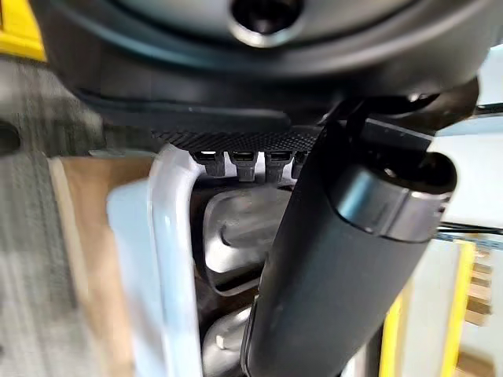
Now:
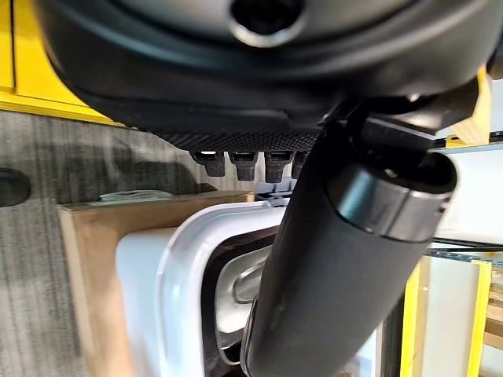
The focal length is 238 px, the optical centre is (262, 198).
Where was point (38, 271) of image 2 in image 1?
[31, 225]
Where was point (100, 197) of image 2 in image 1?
[90, 152]
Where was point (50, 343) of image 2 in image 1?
[47, 295]
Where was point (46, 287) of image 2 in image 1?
[41, 241]
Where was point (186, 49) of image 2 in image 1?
on the gripper
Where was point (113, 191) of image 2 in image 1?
[105, 148]
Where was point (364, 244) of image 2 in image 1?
on the gripper
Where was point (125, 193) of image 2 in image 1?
[117, 151]
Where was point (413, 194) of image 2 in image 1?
on the gripper
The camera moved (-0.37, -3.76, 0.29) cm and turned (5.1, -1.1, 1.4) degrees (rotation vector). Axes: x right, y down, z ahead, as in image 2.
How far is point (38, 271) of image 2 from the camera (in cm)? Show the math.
Match in image 1: (31, 225)
Lens distortion: small
Without the rotation = (31, 225) rotated by (-5.1, 1.1, -1.4) degrees = (37, 252)
Parallax in y = 252 - 271 = -19 px
Pixels from centre = 252 - 198 = 54 px
Depth = (focal length * move down - pixels from centre * move ahead) / parallax = (238 * (-3.76) - 54 * 0.29) / (-19) = (-894.88 - 15.66) / (-19) = -910.54 / (-19) = 47.9 cm
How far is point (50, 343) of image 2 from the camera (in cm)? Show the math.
Match in image 1: (47, 295)
Lens distortion: small
Without the rotation = (47, 295) rotated by (-5.1, 1.1, -1.4) degrees = (49, 324)
Parallax in y = 324 - 343 = -19 px
Pixels from centre = 324 - 198 = 126 px
Depth = (focal length * move down - pixels from centre * move ahead) / parallax = (238 * (-3.76) - 126 * 0.29) / (-19) = (-894.88 - 36.54) / (-19) = -931.42 / (-19) = 49.0 cm
